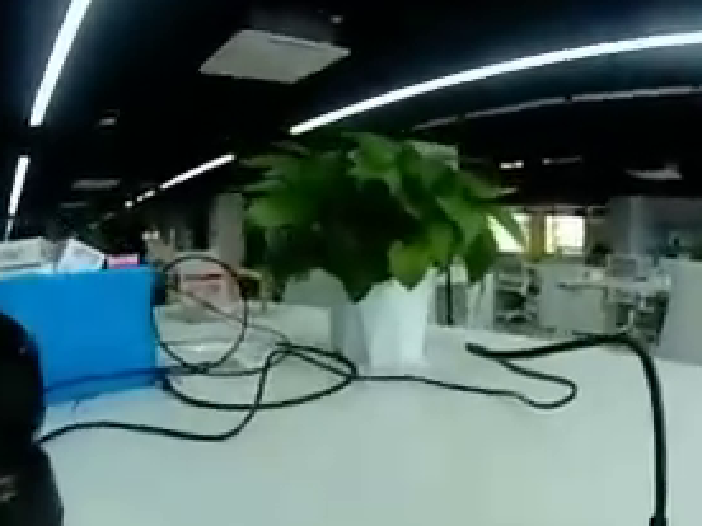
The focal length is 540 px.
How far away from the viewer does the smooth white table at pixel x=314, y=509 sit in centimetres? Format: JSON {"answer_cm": 29.9}
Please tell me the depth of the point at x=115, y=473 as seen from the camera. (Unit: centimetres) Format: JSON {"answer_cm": 35.4}
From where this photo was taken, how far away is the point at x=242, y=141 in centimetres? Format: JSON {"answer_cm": 561.7}
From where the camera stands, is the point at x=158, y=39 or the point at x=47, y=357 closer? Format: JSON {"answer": "point at x=47, y=357"}
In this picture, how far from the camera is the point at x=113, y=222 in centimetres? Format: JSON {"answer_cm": 595.6}
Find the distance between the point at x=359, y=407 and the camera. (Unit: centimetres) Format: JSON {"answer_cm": 51.5}
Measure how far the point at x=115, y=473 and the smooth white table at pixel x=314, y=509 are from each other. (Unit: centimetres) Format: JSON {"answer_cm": 16.5}
